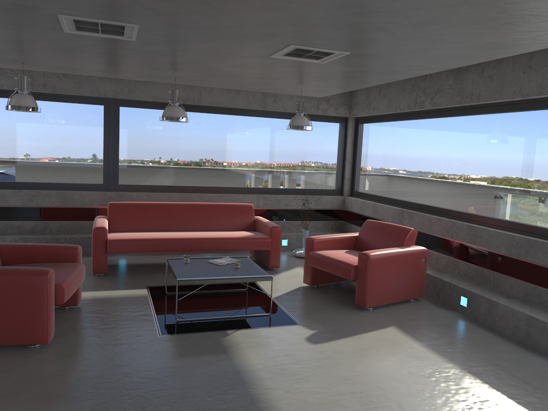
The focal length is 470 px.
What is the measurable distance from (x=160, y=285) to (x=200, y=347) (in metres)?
1.96

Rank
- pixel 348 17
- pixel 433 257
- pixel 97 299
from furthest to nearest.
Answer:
pixel 433 257 > pixel 97 299 > pixel 348 17

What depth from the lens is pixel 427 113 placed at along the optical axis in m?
6.93

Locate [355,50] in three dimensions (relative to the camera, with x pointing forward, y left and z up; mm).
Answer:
(4068, -700, 1328)

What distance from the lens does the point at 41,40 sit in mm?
4327

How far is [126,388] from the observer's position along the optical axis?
11.2 ft

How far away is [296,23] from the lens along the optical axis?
331cm

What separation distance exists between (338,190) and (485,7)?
6.38m

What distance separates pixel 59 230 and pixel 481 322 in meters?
6.16

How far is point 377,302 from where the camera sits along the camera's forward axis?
542 cm

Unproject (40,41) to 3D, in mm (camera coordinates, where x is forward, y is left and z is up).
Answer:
(4353, 2138, 1505)

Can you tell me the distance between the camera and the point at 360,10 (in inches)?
116

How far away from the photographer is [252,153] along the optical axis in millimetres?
8503

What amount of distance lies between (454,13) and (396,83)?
4.69 m

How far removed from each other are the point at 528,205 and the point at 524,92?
1.24 m

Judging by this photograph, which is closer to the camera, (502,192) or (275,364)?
(275,364)

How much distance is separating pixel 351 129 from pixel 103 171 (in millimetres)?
4489

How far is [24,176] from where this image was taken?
736 centimetres

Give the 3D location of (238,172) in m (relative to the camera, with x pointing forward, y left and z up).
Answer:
(8.46, 0.63, 0.60)

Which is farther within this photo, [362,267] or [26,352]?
[362,267]

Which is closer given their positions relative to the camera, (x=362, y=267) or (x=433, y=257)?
(x=362, y=267)

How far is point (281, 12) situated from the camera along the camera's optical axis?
3.07m

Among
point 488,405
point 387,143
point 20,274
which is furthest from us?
point 387,143
